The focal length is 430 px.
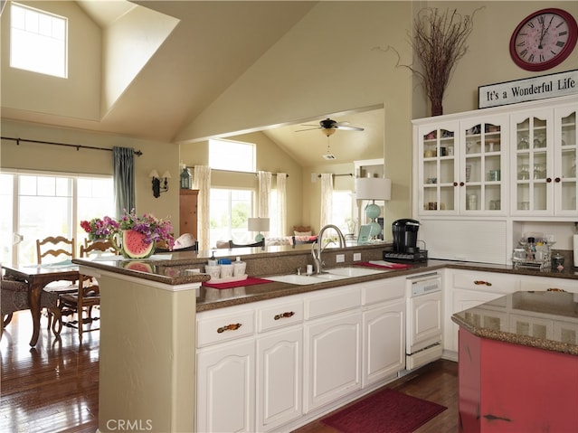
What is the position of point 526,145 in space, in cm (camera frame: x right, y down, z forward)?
(200, -60, 362)

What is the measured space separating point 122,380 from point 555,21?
4.26 meters

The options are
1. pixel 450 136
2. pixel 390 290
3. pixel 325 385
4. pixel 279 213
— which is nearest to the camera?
pixel 325 385

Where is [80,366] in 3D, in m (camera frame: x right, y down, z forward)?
(-1.74, 1.25, 3.59)

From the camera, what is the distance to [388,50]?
4296mm

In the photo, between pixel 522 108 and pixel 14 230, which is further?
pixel 14 230

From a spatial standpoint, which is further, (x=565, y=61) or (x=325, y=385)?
(x=565, y=61)

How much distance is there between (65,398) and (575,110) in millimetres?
4306

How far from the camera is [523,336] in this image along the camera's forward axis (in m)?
1.43

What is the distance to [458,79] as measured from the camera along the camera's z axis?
13.9 ft

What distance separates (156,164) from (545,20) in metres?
5.75

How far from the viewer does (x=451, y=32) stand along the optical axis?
4.16m

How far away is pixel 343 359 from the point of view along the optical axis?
109 inches

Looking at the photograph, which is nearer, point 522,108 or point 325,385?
point 325,385

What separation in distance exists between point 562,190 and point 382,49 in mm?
2130

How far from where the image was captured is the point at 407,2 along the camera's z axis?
4167 mm

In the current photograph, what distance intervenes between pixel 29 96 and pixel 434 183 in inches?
204

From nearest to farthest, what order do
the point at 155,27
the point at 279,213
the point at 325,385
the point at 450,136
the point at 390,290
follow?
the point at 325,385 → the point at 390,290 → the point at 450,136 → the point at 155,27 → the point at 279,213

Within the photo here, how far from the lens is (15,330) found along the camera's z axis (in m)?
4.70

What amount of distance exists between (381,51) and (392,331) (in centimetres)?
279

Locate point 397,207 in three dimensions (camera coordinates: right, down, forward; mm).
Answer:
(1084, -90, 4304)

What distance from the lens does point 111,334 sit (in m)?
2.34

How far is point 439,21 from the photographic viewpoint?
13.9 ft
